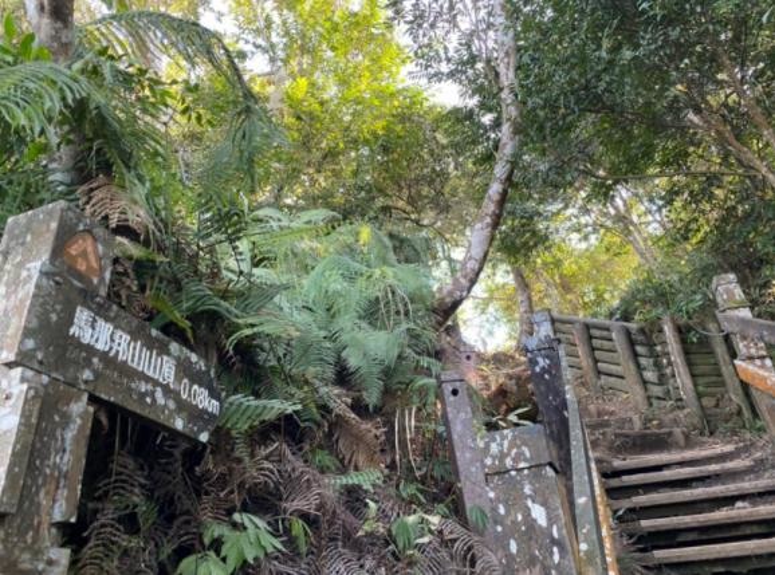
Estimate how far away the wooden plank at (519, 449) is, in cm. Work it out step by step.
Endpoints: (482, 453), (548, 442)
Actual size ≈ 27.1 cm
Size in pixels = √((548 − 482)² + (453 − 442)²) = 67 px
Focal length ≈ 600 px
Distance = focal length × actual size ÷ size in pixels = 600 × 27.1 ÷ 67 = 242.7 cm
